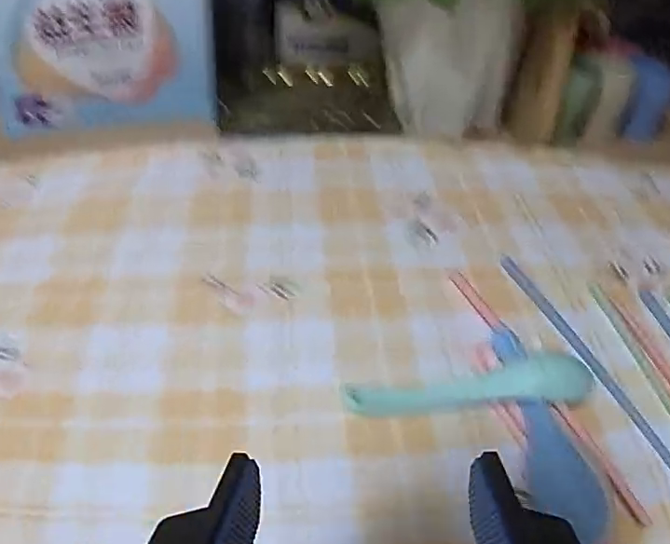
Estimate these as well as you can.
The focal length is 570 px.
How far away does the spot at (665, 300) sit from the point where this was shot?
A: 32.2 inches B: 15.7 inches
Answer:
B
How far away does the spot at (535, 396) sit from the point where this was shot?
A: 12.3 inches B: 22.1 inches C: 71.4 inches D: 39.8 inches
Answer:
A
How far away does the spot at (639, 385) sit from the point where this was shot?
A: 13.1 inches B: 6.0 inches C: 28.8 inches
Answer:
A
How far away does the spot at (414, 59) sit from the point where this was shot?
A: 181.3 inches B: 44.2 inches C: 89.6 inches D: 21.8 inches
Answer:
D
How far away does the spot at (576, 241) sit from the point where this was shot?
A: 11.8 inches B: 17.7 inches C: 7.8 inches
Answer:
B
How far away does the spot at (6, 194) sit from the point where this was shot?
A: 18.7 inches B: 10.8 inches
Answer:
A
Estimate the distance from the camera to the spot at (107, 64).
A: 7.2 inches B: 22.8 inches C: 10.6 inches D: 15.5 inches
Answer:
B
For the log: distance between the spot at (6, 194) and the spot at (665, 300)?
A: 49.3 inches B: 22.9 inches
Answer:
B
